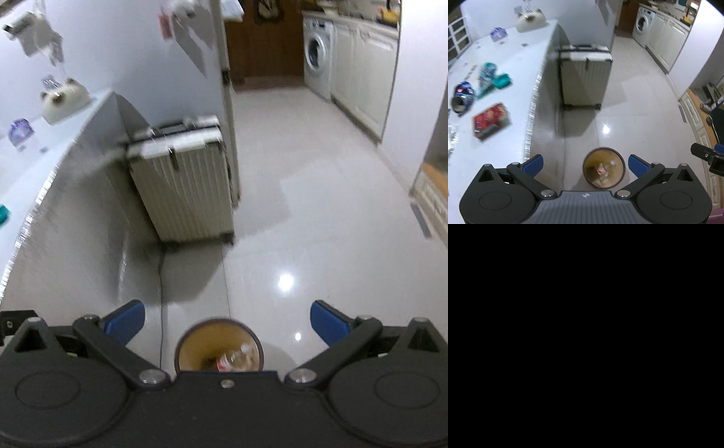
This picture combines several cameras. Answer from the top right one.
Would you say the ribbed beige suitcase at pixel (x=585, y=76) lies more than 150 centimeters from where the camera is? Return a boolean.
False
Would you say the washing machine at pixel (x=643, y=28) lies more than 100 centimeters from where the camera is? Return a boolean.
True
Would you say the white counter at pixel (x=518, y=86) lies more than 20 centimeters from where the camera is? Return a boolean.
True
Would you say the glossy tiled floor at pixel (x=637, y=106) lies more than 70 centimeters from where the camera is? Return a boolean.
True
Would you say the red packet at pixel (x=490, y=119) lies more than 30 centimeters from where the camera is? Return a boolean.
False
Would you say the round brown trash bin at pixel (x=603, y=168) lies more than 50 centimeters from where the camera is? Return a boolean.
True
